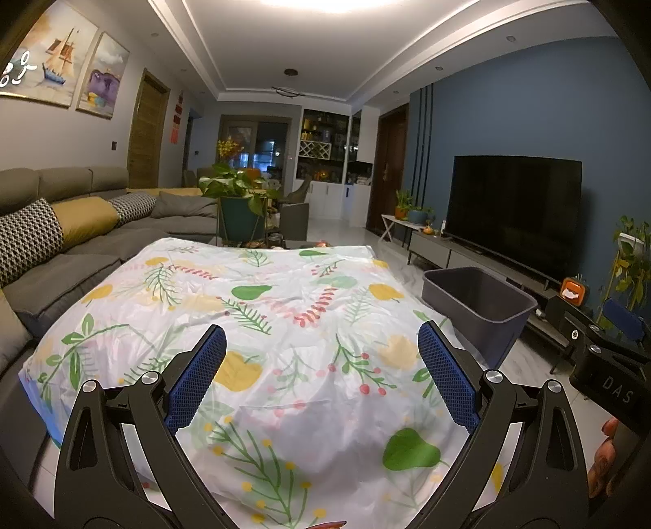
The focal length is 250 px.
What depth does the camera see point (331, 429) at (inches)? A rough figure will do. Maybe 9in.
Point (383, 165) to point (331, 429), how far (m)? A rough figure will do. The distance is about 4.43m.
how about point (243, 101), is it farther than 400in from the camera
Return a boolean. False
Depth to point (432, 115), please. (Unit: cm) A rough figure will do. Somewhere near 259cm.
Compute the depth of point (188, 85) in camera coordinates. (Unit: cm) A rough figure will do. It's 288cm away.
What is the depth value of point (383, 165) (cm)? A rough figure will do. I'd estimate 410cm.
